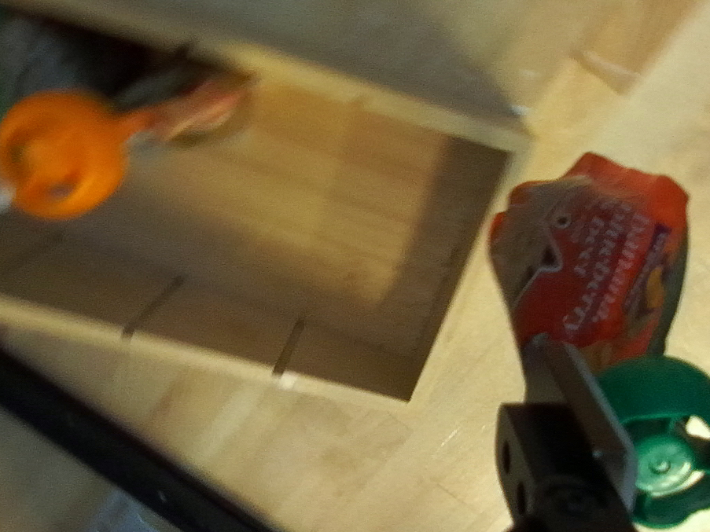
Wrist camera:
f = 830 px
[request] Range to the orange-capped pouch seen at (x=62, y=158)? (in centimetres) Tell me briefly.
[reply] Measured from the camera, the orange-capped pouch seen at (x=62, y=158) is 21.3cm away.
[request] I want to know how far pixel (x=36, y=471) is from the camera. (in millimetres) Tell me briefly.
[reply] Pixel (x=36, y=471) is at a depth of 445mm.
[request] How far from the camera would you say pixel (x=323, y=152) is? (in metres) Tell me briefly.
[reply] Pixel (x=323, y=152) has a depth from the camera of 0.369m.
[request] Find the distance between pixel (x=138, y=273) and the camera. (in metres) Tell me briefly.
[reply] Seen from the camera, pixel (x=138, y=273) lies at a depth of 0.378m.
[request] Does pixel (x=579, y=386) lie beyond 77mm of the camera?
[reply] Yes.
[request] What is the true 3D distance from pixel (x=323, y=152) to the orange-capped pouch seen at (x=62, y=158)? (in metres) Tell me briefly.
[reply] The real-world distance between pixel (x=323, y=152) and the orange-capped pouch seen at (x=62, y=158) is approximately 0.169m.
